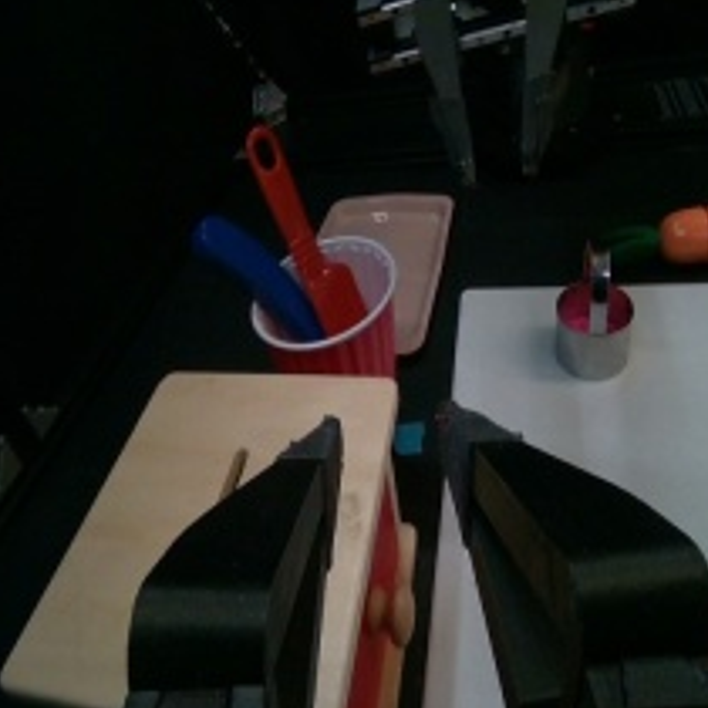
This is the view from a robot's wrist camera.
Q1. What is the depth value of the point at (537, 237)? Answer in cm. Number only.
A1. 52.6

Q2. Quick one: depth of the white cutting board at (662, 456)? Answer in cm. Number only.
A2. 34.0

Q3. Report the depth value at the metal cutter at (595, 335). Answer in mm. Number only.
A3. 388

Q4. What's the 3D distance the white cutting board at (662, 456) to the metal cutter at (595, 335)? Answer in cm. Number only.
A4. 8.1

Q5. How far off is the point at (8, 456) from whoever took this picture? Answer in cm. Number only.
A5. 47.3

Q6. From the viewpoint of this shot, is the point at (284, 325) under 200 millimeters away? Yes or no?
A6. no

